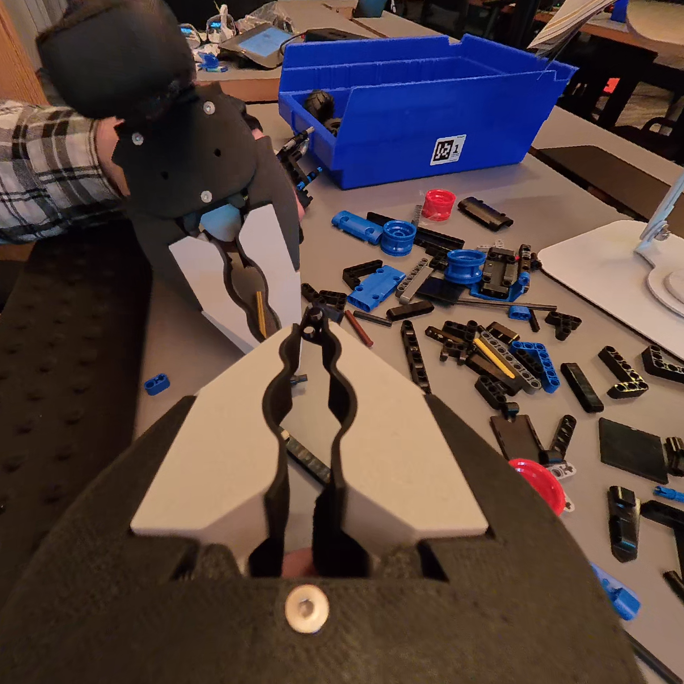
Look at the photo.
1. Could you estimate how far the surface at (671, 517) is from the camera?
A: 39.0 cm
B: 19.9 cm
B
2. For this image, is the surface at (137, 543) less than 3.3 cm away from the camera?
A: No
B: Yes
A
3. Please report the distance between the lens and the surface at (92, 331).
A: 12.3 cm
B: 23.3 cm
B
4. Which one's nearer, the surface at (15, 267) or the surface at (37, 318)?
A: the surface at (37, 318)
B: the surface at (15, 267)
A
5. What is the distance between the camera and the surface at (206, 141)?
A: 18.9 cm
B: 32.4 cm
A
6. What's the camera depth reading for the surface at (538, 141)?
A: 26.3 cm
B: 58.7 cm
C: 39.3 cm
B
